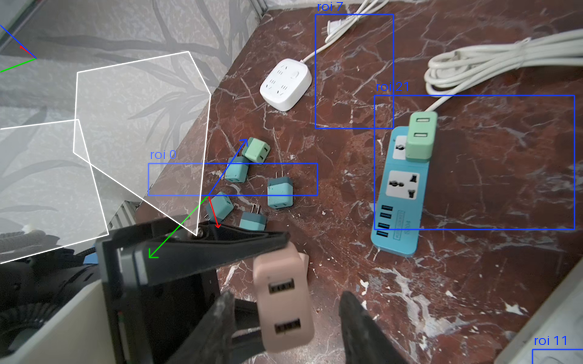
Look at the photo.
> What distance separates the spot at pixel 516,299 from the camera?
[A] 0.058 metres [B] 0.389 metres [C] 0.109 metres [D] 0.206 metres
D
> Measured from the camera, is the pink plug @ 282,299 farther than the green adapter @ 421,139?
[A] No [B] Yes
A
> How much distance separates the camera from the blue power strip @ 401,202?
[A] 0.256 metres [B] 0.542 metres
A
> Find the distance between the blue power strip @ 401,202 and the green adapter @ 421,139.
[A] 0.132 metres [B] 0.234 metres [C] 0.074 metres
C
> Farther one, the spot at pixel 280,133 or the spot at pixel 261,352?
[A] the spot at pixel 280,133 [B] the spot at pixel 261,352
A
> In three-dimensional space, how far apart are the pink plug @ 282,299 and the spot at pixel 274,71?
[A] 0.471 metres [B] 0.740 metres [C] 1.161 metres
A
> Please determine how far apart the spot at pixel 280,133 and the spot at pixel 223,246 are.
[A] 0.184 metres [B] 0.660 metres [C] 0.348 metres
C
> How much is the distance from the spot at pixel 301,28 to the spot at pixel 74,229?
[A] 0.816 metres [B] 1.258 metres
A
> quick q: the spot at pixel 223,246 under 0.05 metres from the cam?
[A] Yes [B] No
B
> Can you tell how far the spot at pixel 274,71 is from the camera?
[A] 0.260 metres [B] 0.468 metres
B
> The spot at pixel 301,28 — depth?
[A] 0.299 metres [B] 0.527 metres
B
